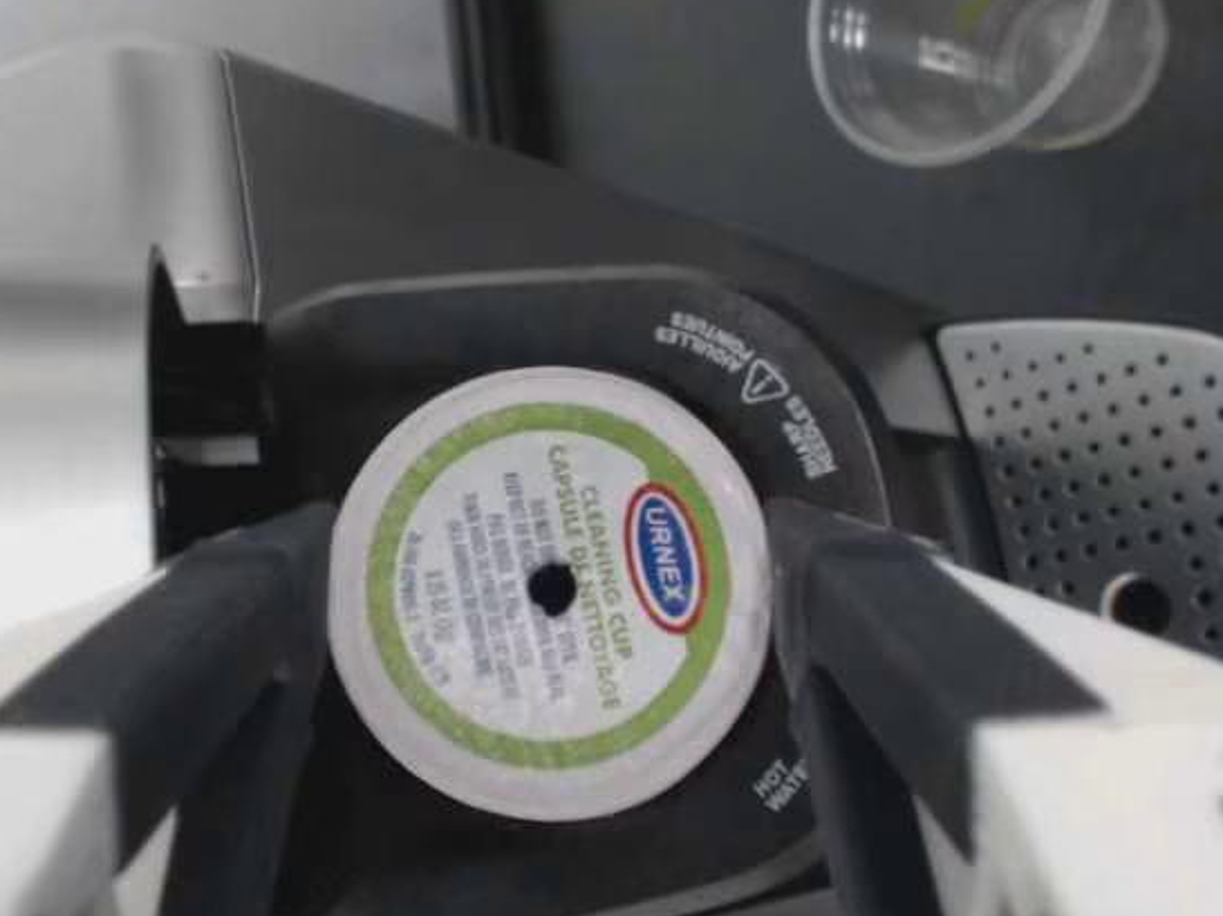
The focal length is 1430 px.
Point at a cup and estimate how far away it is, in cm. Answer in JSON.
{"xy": [959, 48], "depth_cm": 44.7}
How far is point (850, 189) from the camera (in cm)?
49.1
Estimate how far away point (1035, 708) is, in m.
0.072
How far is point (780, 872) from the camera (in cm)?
18.5
